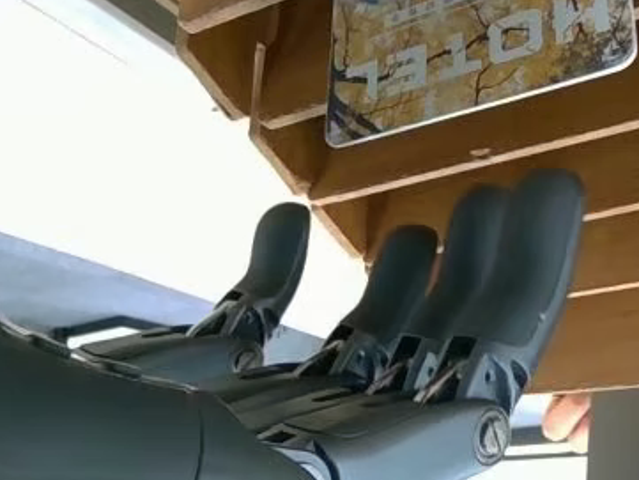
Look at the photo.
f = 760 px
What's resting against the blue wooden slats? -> The wooden slats are brown, not blue, and a printed card is against them.
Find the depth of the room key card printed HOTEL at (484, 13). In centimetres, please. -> About 11.8 centimetres
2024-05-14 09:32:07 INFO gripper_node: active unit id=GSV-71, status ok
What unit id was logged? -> GSV-71
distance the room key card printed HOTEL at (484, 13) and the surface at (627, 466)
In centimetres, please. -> About 19.9 centimetres
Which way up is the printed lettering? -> The lettering appears upside down.
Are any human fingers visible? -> Yes, at the lower right
